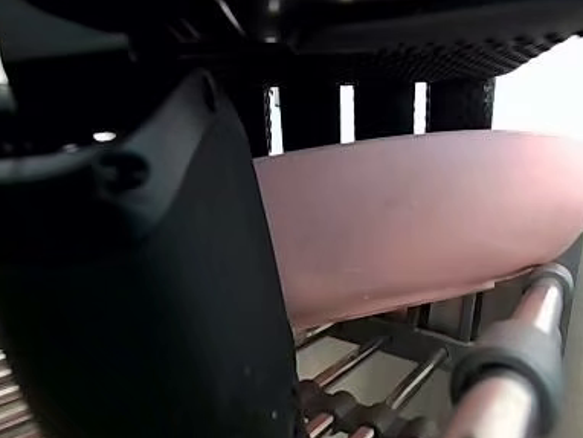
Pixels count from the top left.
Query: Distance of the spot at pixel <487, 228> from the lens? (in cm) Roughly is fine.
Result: 9
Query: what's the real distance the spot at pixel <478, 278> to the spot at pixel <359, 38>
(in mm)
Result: 59
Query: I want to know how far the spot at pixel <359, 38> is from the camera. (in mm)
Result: 60
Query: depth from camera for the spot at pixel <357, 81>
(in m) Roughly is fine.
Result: 0.10
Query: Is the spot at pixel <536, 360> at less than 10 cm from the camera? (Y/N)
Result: Y
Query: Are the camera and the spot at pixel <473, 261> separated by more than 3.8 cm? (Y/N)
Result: Y
